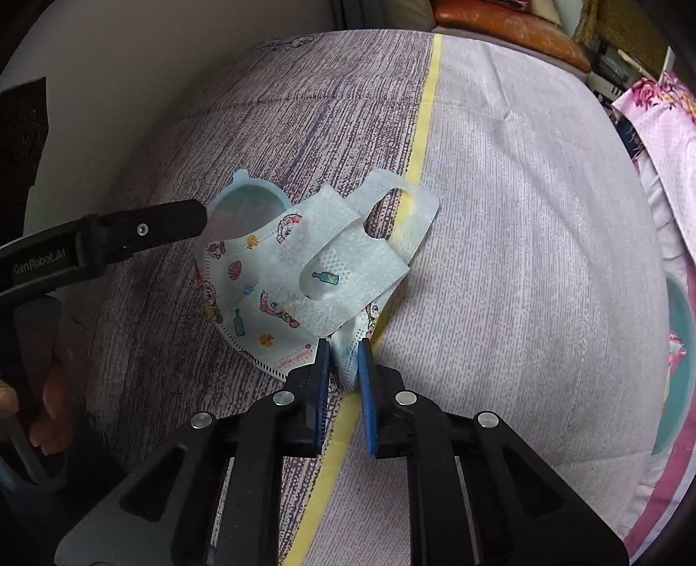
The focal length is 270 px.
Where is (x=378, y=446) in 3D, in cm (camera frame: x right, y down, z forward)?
(0.9, 4.4, 6.2)

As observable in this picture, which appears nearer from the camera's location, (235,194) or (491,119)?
(235,194)

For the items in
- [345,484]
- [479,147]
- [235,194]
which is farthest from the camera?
[479,147]

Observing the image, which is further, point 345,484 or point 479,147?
point 479,147

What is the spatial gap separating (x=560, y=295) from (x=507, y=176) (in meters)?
0.088

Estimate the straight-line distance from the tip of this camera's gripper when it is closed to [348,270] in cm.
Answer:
4.2

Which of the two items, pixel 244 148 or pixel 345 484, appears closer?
pixel 345 484

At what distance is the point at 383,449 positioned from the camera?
2.44 inches

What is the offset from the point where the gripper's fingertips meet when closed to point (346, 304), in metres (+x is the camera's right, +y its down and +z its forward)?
(0.000, -0.025, 0.000)

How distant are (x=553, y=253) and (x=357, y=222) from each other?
0.126 meters

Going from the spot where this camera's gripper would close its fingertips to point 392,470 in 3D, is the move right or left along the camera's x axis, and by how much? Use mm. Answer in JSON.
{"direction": "right", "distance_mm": 23}

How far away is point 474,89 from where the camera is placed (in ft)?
0.614

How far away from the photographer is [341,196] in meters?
0.167

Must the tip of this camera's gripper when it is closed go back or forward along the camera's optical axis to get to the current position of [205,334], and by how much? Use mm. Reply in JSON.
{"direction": "forward", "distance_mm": 22}

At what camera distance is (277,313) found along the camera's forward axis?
0.131 metres

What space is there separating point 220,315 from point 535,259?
185mm

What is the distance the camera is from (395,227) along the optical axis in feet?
0.500

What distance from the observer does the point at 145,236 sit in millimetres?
89

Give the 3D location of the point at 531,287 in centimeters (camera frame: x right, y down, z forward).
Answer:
(10.7, 0.3, 12.5)

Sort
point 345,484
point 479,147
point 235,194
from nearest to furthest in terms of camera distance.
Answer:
point 345,484 → point 235,194 → point 479,147

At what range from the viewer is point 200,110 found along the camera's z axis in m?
0.254

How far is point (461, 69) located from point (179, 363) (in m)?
0.375

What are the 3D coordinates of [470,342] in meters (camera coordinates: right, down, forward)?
(0.065, 0.031, 0.124)

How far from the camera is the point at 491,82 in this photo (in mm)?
190

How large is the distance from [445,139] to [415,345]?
149 millimetres

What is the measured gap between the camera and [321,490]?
0.358 feet

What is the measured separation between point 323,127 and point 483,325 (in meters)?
0.187
